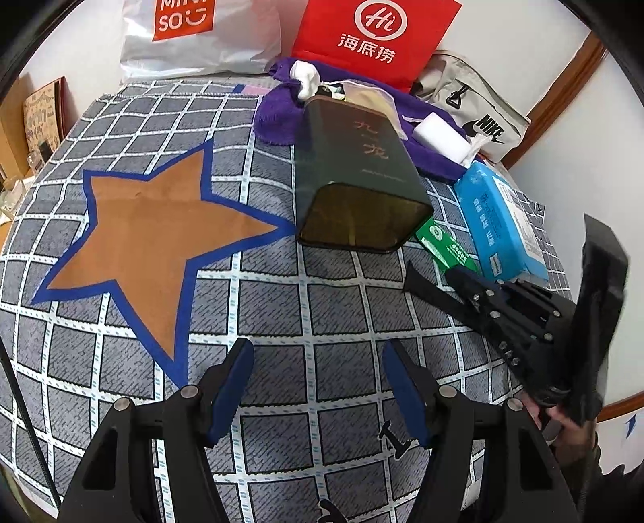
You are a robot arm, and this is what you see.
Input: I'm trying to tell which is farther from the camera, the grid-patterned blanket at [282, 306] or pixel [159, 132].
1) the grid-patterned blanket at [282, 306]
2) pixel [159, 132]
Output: 2
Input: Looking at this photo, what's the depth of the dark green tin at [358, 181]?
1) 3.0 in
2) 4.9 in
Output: 2
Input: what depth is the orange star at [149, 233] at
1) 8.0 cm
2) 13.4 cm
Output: 2
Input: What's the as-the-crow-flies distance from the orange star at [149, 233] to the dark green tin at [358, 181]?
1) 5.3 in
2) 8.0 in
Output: 1
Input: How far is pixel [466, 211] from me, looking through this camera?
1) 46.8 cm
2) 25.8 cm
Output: 2
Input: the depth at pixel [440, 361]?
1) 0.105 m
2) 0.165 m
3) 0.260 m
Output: 2
